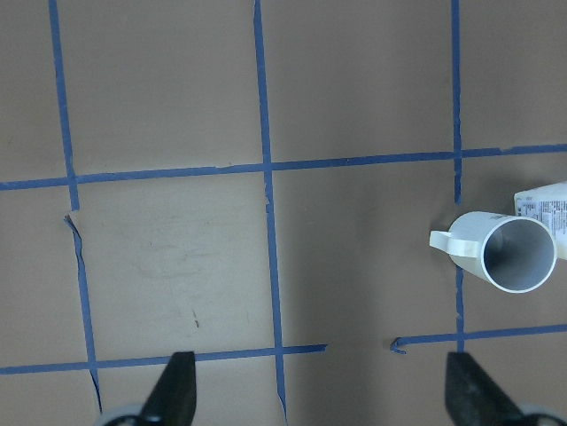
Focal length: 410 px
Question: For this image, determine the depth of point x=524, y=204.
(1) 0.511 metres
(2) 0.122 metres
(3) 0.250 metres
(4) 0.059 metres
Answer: 1

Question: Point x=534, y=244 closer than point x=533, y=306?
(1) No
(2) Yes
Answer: 2

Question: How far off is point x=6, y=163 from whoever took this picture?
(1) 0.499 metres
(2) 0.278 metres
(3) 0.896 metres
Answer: 1

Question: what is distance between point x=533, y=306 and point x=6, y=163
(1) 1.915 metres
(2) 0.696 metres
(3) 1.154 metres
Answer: 2

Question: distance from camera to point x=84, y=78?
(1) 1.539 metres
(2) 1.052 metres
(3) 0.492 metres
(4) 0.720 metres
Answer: 3

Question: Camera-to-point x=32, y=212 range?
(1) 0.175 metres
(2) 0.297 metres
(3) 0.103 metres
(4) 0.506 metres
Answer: 4

